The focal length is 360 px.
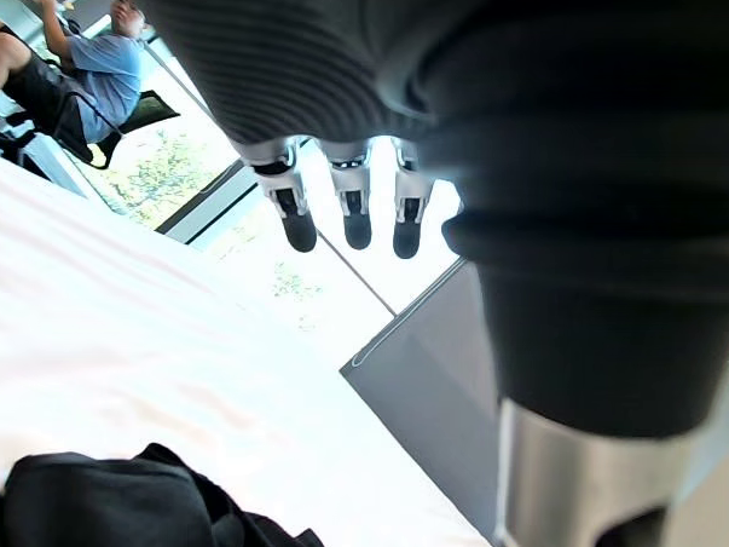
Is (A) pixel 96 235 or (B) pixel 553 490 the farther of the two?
(A) pixel 96 235

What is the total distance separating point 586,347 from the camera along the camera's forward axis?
0.186ft

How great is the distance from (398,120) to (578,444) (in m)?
0.07

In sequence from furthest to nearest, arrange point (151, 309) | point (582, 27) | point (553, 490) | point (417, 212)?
point (151, 309) > point (417, 212) > point (553, 490) > point (582, 27)

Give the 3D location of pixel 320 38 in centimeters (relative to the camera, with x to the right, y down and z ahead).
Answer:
(-0.8, -4.2, 6.7)

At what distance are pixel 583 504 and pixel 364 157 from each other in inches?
4.74

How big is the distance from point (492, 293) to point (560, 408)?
2.2 centimetres

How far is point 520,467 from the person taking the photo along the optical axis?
0.07 m

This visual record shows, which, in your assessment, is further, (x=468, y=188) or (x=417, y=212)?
(x=417, y=212)

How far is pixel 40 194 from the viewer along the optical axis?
18.08 inches

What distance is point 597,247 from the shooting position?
52 mm

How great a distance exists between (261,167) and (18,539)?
14.9cm

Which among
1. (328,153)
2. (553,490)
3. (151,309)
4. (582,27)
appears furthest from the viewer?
(151,309)

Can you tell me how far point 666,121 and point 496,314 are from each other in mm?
36

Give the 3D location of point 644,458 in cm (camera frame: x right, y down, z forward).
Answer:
(4.6, 3.0, 5.9)

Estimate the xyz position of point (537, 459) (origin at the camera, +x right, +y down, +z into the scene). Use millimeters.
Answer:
(32, 34, 66)

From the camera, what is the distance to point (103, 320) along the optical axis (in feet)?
1.15

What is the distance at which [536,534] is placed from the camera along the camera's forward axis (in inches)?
2.75

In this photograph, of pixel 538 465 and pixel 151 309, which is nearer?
pixel 538 465

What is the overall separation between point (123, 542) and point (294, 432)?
360mm

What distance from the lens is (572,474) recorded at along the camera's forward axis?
63 mm

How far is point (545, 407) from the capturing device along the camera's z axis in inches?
2.47

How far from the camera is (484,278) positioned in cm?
6.5
